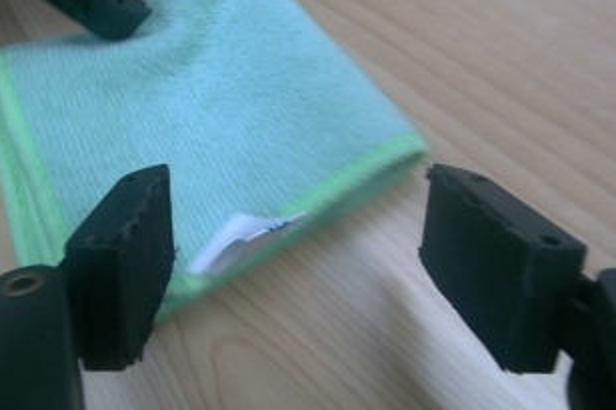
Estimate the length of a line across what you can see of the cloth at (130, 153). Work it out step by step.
Real size ≈ 13.1 cm
Endpoints: (11, 221), (331, 40)
Size in pixels = √((331 − 11)² + (221 − 40)²) = 368 px
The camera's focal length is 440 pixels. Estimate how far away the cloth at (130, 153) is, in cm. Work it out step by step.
Depth = focal length × real size ÷ size in pixels = 440 × 13.1 ÷ 368 = 15.7 cm
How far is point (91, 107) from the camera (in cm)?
16.4
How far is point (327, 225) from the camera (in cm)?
14.5
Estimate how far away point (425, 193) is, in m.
0.14
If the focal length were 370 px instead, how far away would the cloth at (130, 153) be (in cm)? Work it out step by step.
Depth = focal length × real size ÷ size in pixels = 370 × 13.1 ÷ 368 = 13.2 cm
